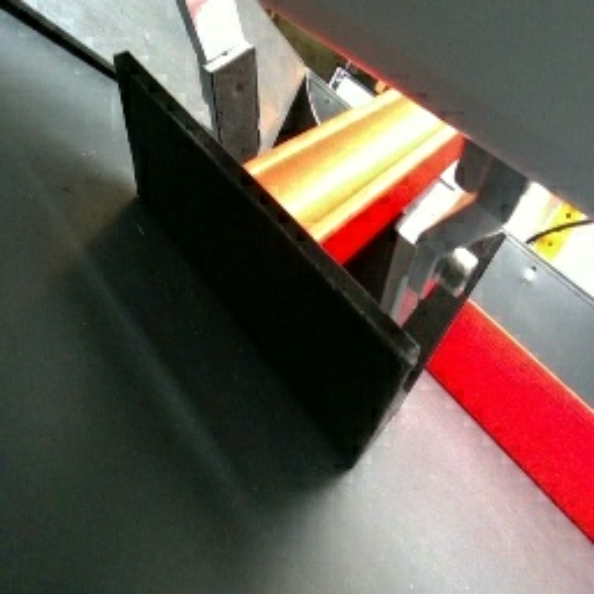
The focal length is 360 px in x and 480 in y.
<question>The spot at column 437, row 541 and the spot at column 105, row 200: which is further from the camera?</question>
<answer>The spot at column 105, row 200</answer>
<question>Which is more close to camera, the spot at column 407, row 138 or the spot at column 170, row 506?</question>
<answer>The spot at column 170, row 506</answer>
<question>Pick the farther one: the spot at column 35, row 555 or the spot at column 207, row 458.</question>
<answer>The spot at column 207, row 458</answer>
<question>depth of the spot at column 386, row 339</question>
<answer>7.8cm</answer>
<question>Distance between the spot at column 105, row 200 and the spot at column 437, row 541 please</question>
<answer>14.2cm</answer>
